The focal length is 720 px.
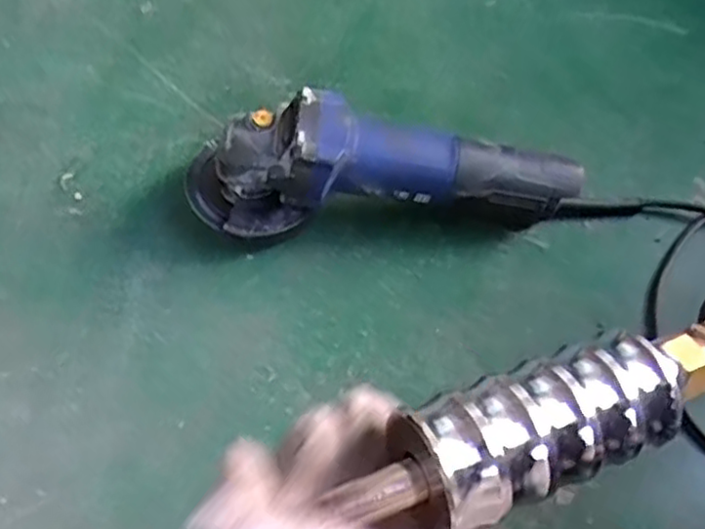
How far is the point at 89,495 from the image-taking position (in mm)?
462

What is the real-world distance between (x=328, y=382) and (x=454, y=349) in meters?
0.094

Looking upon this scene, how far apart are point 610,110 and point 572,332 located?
8.31 inches

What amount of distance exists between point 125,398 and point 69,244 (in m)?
0.141

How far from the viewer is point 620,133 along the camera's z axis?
0.607 m

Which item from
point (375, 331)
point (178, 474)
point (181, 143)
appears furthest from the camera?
point (181, 143)

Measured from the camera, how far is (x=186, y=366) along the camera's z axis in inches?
20.09

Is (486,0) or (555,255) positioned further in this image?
(486,0)

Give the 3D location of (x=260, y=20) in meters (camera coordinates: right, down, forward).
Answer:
(-0.087, -0.232, 0.684)

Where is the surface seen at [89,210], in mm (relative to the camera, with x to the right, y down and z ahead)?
(-210, -43, 576)

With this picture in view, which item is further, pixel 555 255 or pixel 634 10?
pixel 634 10

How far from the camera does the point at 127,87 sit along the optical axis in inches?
25.29

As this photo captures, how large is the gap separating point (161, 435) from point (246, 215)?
169 mm

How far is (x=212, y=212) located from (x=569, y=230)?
0.928 feet

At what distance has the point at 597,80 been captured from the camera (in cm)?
64.7

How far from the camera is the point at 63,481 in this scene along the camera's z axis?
46.6 cm

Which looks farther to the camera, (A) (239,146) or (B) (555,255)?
(B) (555,255)

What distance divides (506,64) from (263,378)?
1.179 ft

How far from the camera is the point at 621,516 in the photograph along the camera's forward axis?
1.537 feet

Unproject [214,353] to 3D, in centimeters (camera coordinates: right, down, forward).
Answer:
(-9.9, 6.4, 51.6)

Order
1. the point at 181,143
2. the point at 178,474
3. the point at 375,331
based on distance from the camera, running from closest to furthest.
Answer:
the point at 178,474, the point at 375,331, the point at 181,143

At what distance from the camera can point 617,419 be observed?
25.1cm

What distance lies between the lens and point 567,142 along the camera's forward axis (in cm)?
62.1
